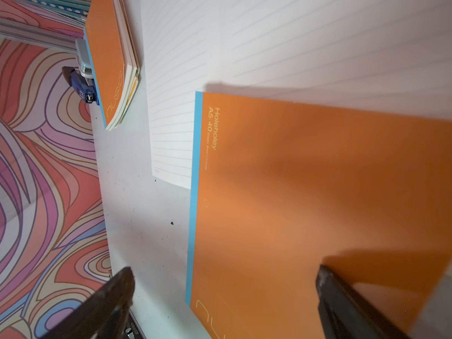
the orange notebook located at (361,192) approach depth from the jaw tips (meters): 0.008
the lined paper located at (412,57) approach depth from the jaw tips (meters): 0.016
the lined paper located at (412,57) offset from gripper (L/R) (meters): right by 0.066
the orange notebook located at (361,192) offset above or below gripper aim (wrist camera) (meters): up by 0.042
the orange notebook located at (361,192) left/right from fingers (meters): right by 0.058
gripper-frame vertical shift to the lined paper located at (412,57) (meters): up by 0.091
